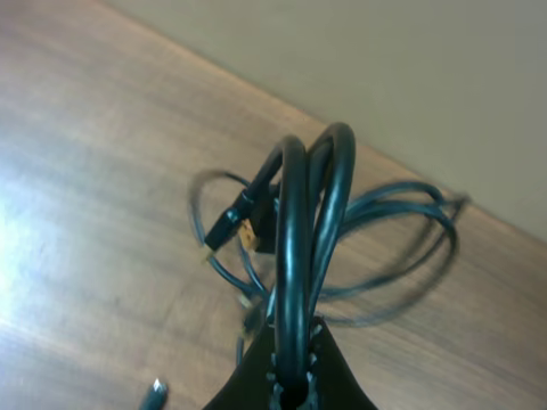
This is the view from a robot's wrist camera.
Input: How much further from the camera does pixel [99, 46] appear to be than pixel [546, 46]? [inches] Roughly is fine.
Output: approximately 5 inches
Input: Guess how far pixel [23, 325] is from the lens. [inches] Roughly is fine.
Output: approximately 13 inches
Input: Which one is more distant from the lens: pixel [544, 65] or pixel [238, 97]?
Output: pixel [238, 97]
